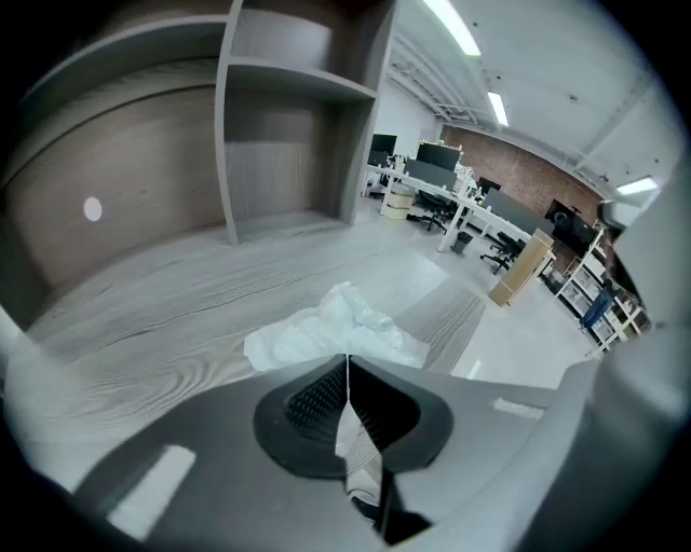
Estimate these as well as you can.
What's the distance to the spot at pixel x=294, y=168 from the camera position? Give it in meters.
0.327m
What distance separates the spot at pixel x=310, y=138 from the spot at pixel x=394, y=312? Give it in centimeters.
39.8cm
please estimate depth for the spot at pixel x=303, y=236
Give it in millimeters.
298mm
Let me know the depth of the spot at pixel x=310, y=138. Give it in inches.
11.8in
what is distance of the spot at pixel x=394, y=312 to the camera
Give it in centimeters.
19.3cm
